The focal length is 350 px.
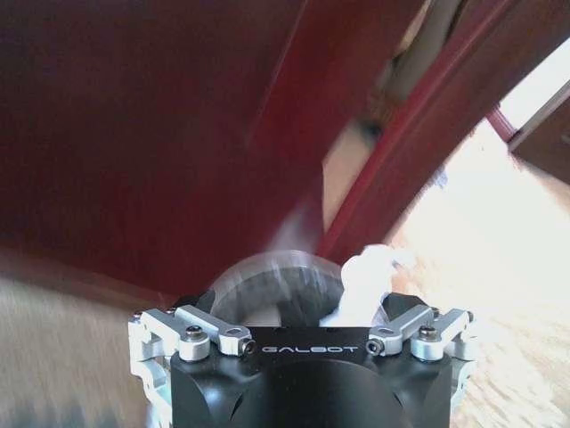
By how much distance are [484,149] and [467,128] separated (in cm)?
160.5

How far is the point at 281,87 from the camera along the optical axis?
701 millimetres

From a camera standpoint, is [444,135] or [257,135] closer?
[444,135]

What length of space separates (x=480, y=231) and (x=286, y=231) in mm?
799

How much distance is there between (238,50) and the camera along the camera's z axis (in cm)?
65.9

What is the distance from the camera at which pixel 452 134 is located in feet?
1.147

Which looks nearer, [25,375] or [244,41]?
[25,375]

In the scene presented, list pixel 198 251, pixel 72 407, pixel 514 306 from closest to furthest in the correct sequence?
1. pixel 72 407
2. pixel 198 251
3. pixel 514 306

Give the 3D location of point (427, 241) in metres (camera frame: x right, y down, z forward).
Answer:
(0.409, 0.071, 0.976)

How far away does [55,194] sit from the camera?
1.713ft

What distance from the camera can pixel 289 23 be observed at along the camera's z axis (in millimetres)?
621

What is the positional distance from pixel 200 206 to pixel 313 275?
32.7cm

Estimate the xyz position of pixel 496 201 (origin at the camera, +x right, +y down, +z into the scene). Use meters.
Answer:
(0.837, -0.055, 1.346)

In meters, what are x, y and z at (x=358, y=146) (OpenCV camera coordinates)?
(0.265, -0.237, 1.194)

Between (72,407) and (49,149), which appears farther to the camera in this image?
(49,149)

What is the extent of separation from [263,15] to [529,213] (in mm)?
1346

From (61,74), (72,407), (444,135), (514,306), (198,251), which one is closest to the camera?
(444,135)

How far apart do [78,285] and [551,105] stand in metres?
2.066

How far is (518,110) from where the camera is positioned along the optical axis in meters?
1.830

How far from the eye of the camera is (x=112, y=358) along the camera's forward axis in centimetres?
47.7

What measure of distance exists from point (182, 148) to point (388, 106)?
731 mm

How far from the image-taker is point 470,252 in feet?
3.368

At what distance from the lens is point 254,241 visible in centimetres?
62.1
